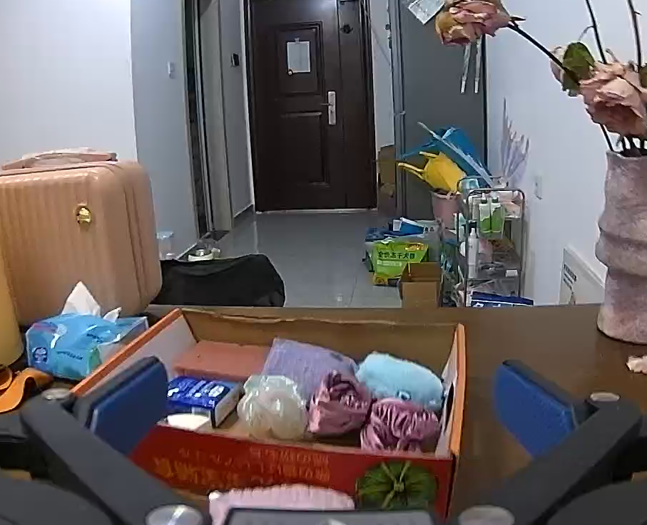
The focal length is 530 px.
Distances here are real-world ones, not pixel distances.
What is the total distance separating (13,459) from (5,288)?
0.66m

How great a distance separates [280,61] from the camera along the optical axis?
15.329ft

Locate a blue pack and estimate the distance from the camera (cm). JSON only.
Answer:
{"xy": [200, 396], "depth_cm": 50.0}

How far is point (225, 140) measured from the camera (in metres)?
4.29

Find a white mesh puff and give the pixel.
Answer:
(272, 407)

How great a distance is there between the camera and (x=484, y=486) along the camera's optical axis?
391 mm

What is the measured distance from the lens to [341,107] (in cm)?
472.5

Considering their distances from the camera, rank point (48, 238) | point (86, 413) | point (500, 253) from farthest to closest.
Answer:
point (500, 253) → point (48, 238) → point (86, 413)

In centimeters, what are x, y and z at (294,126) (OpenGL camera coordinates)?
(-26.8, 126.2, -482.3)

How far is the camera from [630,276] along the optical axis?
576 mm

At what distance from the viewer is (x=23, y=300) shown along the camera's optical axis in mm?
690

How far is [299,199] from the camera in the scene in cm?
501.5

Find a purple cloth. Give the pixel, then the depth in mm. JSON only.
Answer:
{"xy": [307, 360], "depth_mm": 538}

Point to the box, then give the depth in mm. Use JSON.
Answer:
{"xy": [297, 460], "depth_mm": 359}

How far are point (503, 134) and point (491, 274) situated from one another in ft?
2.51

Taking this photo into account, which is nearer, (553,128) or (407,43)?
(553,128)

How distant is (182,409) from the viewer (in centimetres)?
49.5

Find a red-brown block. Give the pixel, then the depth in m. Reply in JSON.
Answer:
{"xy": [218, 357], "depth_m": 0.573}

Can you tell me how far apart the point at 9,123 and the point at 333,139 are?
2.88 m

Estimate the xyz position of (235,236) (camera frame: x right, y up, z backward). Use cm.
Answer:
(-72.2, 20.7, -429.7)

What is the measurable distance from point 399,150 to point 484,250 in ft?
3.91

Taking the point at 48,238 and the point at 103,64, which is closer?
the point at 48,238
